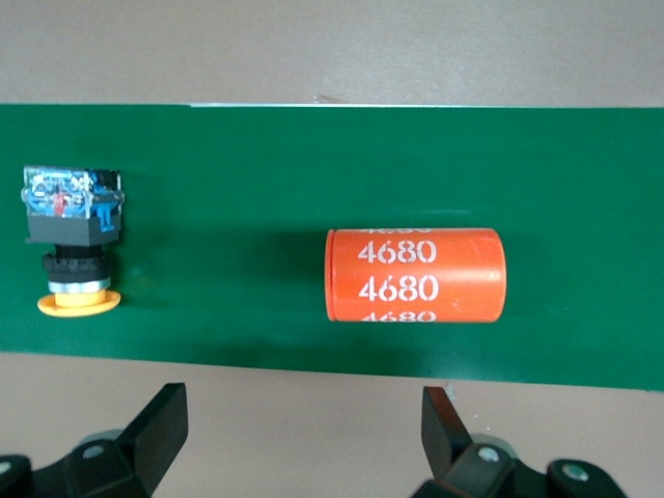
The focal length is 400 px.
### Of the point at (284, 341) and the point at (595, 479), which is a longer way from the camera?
The point at (284, 341) lies farther out.

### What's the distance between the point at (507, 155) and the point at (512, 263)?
Roughly 5.6 cm in a straight line.

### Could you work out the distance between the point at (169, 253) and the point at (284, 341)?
Straight line: 8.2 cm.

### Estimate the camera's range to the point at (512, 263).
About 21.1 cm from the camera.

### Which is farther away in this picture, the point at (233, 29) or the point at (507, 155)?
That would be the point at (233, 29).

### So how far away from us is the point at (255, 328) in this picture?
It's 23.1 cm away.

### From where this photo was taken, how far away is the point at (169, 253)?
It's about 22.7 cm away.

